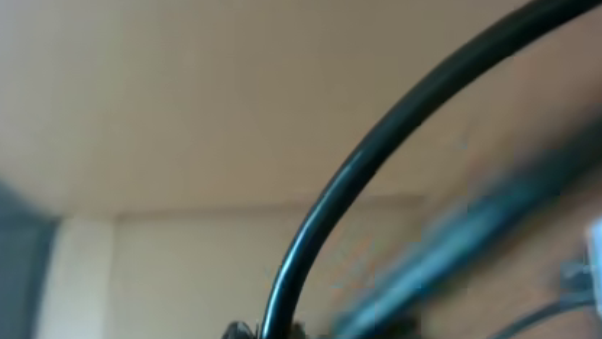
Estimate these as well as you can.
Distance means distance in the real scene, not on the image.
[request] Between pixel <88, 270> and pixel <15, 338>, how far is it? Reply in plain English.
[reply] About 125.9 inches, straight-line.
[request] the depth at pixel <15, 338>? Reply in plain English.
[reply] Its depth is about 136.2 inches.
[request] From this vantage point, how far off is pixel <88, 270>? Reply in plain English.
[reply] Maybe 39.3 inches.
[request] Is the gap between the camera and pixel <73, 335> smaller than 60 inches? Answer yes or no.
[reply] yes
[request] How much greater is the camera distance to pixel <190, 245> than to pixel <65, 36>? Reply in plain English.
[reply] Approximately 20.2 inches.
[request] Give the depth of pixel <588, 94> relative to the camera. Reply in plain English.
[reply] 17.5 inches.
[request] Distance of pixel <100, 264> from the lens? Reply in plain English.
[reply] Maybe 39.4 inches.
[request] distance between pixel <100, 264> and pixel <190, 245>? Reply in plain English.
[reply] 8.0 inches
